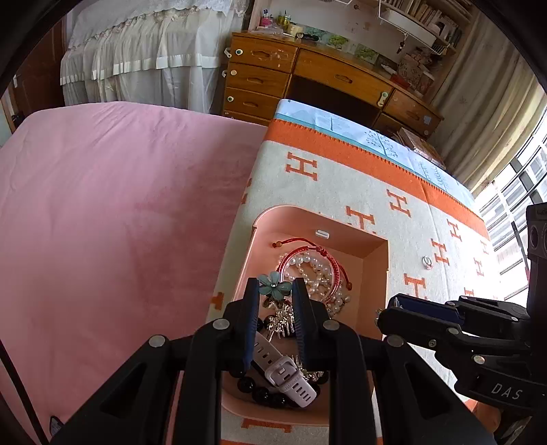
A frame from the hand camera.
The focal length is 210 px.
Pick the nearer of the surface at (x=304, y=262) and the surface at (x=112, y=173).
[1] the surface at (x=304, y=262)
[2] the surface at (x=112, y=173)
[1]
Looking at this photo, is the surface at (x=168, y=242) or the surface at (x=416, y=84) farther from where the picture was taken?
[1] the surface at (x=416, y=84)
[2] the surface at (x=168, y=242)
[1]
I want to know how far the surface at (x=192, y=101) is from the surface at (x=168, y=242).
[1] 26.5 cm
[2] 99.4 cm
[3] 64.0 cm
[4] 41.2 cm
[2]
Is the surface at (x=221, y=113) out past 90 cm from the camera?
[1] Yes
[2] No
[1]
